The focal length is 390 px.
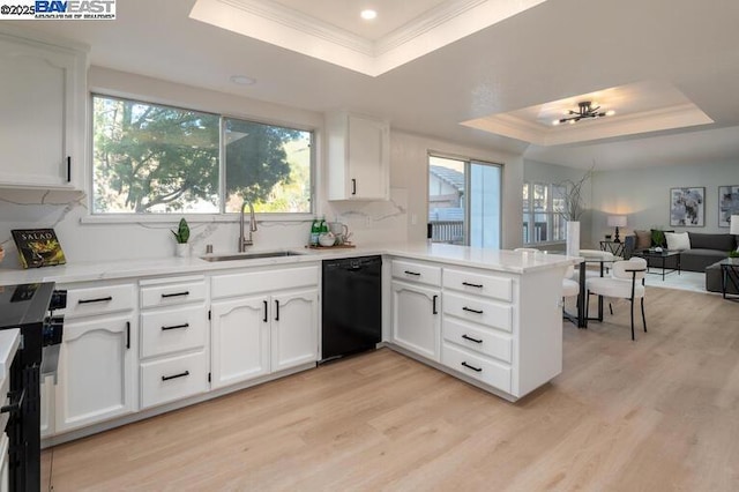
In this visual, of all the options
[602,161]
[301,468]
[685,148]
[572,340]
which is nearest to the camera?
[301,468]

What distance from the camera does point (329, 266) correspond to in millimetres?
2941

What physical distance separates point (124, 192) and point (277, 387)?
67.3 inches

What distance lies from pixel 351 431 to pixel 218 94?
2.58 m

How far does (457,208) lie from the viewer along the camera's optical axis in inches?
208

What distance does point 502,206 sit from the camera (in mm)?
5637

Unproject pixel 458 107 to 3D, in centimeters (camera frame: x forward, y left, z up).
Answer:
(346, -80, 123)

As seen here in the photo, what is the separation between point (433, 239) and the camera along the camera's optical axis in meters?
5.02

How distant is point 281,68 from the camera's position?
2.53 meters

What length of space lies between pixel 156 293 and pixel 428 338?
187 cm

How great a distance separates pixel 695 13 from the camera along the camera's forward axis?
188cm

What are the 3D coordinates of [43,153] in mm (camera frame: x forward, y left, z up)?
(2084, 1750, 499)

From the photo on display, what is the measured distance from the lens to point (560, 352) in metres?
2.68

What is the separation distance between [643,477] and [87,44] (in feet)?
11.7

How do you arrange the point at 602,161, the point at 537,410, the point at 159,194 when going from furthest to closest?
the point at 602,161, the point at 159,194, the point at 537,410

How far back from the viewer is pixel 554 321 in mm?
2605

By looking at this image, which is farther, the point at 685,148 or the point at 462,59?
the point at 685,148

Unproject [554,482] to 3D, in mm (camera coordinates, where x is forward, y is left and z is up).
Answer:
(1712, -817, -1041)

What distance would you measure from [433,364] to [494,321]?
0.75 m

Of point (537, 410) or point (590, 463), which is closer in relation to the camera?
point (590, 463)

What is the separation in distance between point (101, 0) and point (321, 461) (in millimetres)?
2463

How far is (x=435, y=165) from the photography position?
486 cm

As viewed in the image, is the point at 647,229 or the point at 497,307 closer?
the point at 497,307
